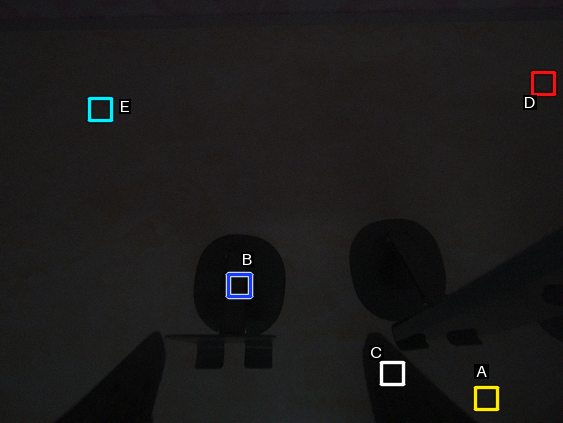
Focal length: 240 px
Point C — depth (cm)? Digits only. 7.8
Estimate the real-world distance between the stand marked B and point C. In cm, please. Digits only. 12.4
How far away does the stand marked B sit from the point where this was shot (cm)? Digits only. 18.1
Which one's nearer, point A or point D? point A
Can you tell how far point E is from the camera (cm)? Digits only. 23.6
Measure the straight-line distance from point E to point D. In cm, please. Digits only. 45.7
